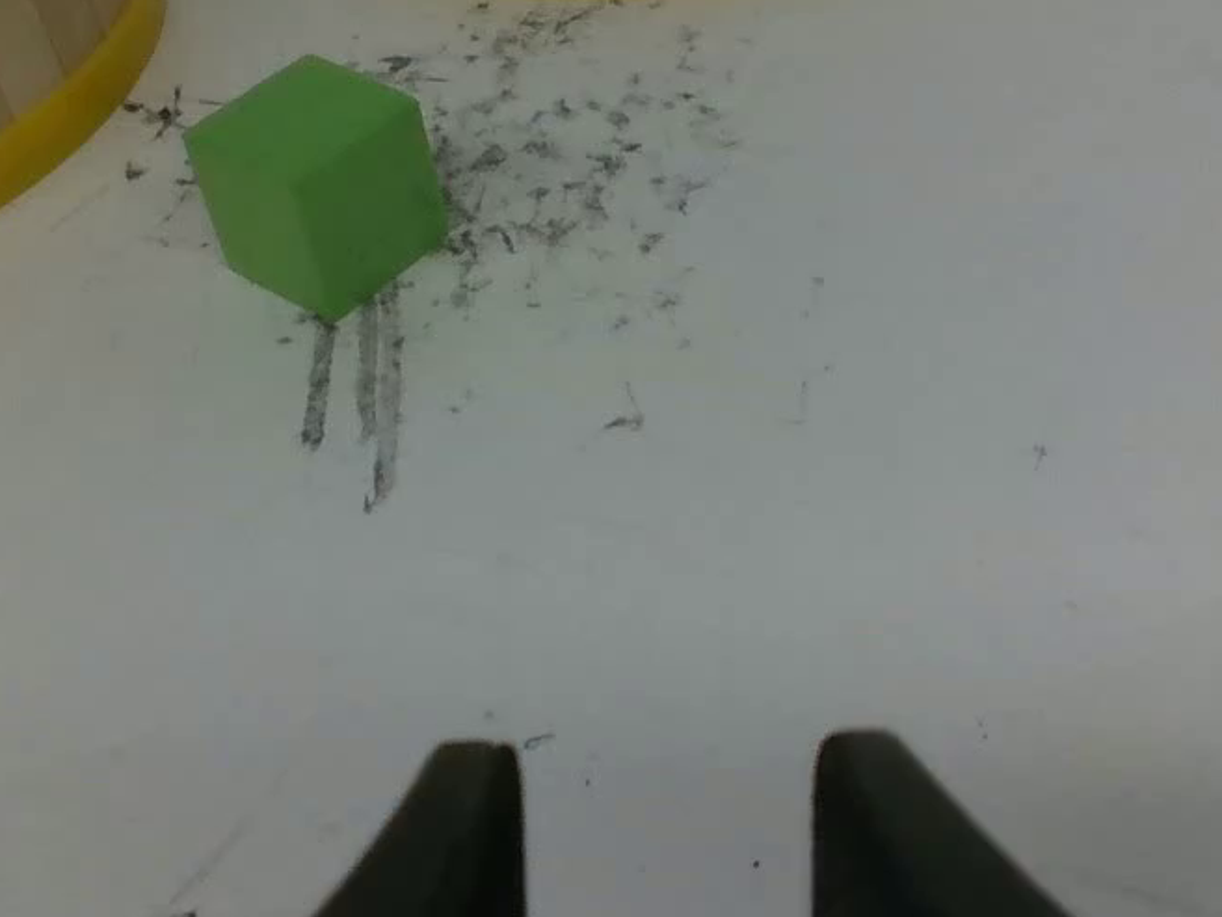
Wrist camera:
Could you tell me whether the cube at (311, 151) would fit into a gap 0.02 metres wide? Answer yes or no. No
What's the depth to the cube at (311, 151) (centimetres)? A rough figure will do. Depth: 32 centimetres.
